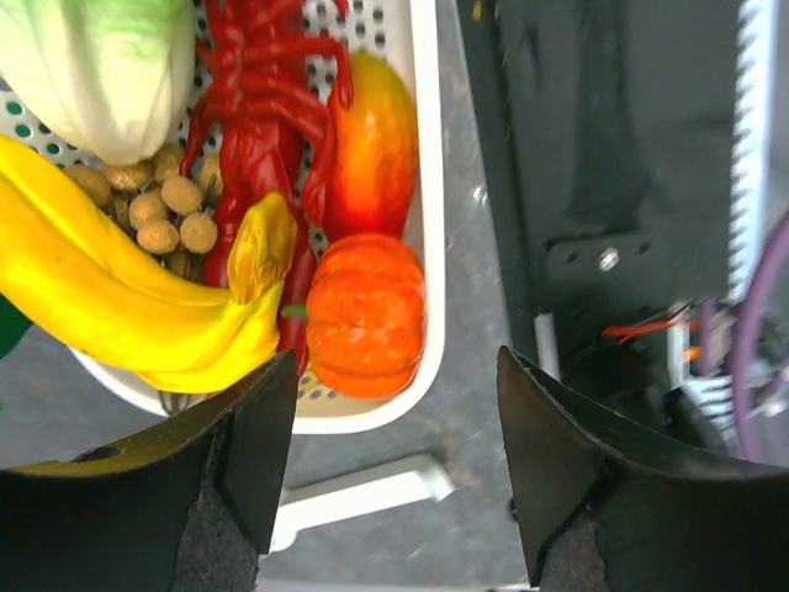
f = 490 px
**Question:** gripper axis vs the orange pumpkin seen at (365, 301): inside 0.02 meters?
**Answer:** no

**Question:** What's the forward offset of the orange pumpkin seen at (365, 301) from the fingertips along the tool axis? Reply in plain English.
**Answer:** The fingertips would come level with the orange pumpkin seen at (365, 301) after a forward move of 0.05 meters.

